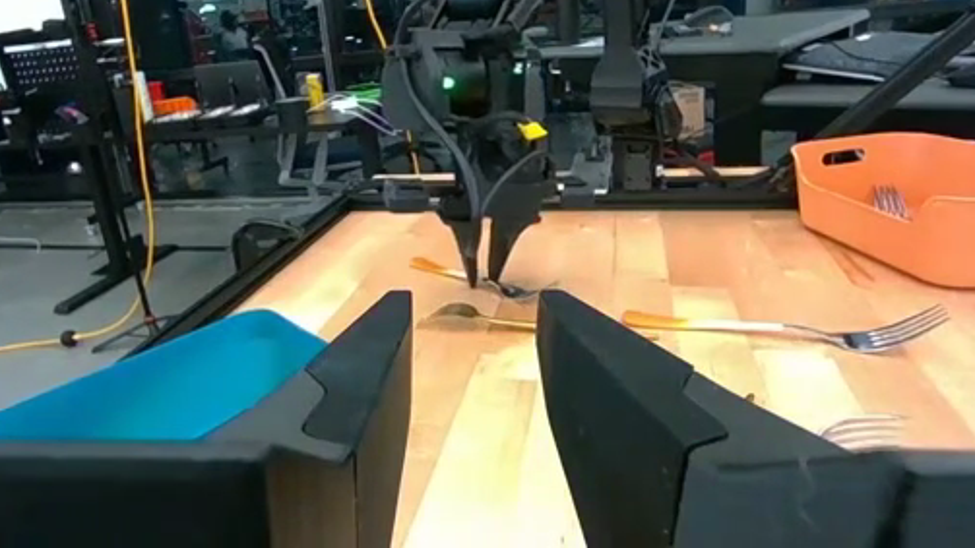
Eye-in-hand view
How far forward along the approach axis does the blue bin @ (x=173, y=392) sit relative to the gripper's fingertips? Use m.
0.255 m
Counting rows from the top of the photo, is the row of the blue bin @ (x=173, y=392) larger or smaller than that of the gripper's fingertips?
larger
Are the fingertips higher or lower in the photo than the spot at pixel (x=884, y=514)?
higher
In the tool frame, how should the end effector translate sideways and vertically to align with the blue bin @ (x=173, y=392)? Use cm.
left 17.4 cm, down 20.6 cm
